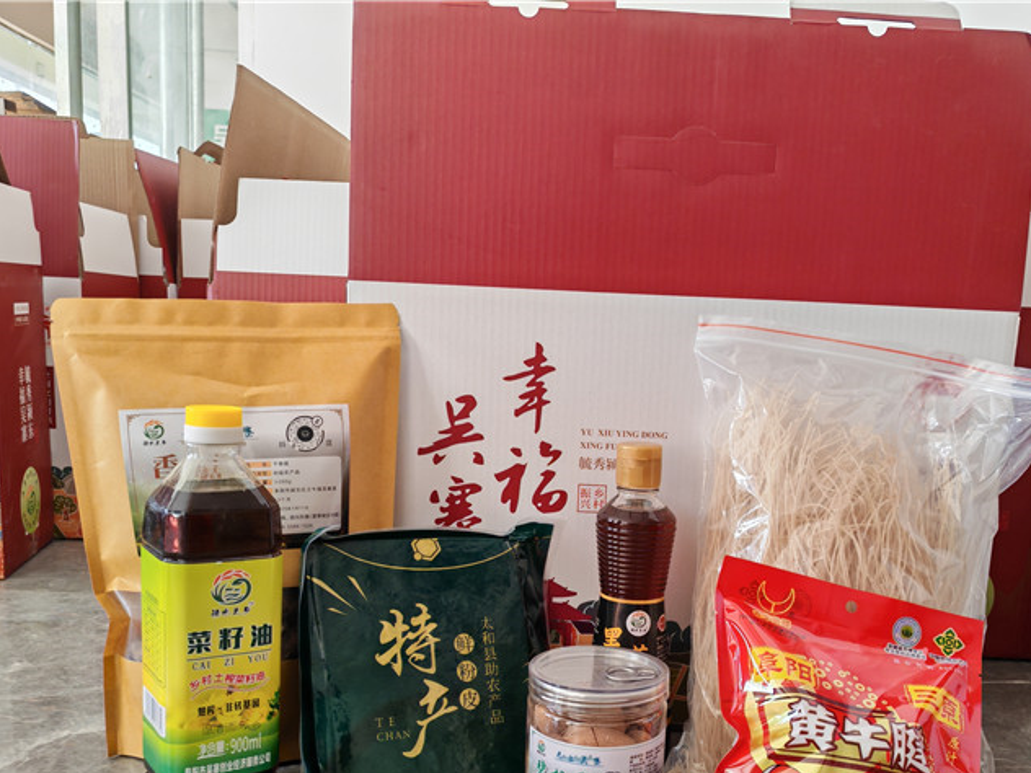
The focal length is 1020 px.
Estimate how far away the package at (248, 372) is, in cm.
74.3
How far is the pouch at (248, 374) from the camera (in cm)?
74.3
